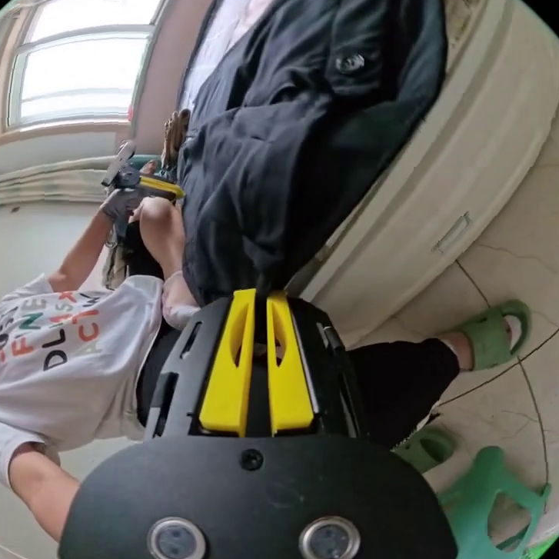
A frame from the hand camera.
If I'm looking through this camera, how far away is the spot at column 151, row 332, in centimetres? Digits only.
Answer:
54.3
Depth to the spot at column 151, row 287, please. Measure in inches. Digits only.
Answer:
26.3
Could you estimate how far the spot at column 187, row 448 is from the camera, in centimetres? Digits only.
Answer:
4.1
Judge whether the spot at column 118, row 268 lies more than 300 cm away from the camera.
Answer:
no
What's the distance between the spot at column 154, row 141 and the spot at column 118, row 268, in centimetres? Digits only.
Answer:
246.7
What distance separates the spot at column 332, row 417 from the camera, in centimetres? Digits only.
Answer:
5.8
